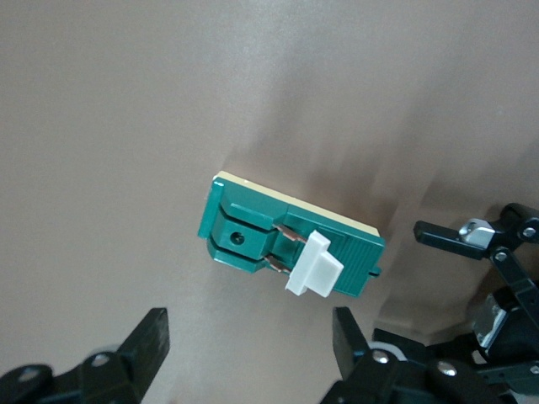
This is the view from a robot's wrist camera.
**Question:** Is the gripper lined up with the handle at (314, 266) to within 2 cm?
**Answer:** No

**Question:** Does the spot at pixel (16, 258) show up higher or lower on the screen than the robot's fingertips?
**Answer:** Higher

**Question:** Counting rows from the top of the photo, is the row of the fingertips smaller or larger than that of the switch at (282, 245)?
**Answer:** Larger

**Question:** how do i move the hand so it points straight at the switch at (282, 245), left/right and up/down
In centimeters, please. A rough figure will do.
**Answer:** right: 2 / up: 3

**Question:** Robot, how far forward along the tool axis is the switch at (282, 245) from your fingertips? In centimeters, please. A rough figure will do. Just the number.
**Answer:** 5

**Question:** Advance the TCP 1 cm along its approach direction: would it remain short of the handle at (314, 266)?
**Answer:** Yes

